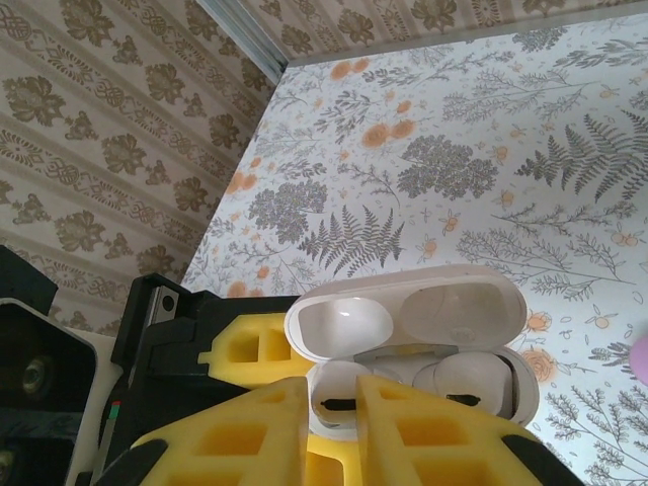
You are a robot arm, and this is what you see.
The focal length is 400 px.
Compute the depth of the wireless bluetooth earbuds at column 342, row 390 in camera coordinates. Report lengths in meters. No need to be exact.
0.10 m
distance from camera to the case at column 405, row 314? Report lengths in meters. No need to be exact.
0.10 m
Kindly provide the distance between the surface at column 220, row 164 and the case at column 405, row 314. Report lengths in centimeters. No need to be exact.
74 cm
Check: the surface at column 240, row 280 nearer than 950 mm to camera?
Yes
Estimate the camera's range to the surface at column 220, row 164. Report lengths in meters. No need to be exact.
0.78 m
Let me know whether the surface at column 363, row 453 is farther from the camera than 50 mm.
Yes
